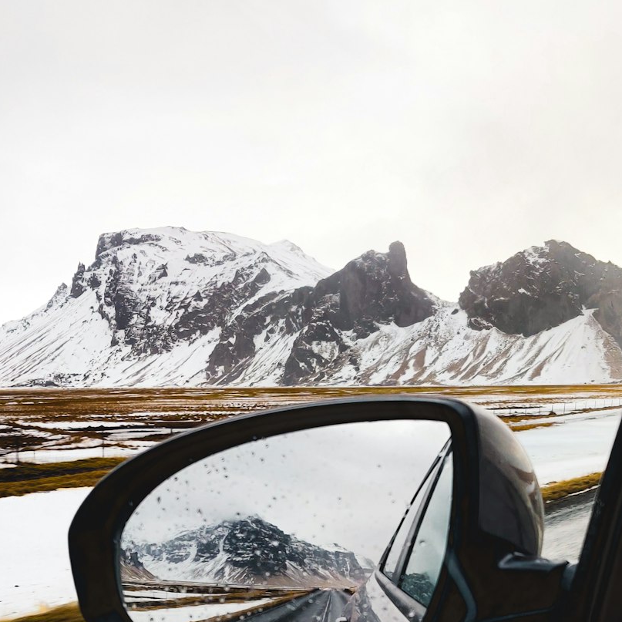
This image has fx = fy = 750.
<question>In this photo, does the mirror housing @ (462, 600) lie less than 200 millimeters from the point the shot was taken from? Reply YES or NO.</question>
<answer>NO.</answer>
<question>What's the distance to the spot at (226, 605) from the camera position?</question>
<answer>The depth is 42 centimeters.</answer>
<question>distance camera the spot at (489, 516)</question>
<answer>About 32 centimeters.</answer>
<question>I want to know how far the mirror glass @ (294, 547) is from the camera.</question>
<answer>Around 38 centimeters.</answer>
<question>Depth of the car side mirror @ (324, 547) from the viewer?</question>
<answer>Approximately 38 centimeters.</answer>
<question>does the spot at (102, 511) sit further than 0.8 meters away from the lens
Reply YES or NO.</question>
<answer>NO.</answer>
